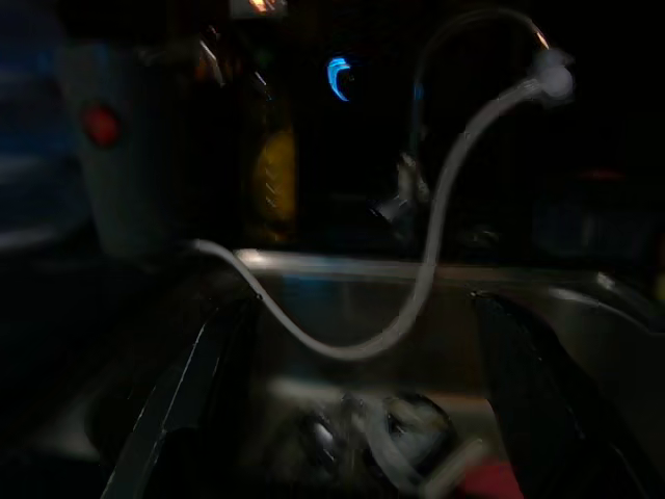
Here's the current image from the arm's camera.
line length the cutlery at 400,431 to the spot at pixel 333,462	9.0 centimeters.
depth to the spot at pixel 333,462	49.8 centimeters.
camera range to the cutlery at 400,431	48.6 centimeters.
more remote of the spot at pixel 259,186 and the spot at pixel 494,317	The spot at pixel 259,186.
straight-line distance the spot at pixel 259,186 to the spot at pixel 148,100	19.7 centimeters.
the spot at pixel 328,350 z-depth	54.7 centimeters.
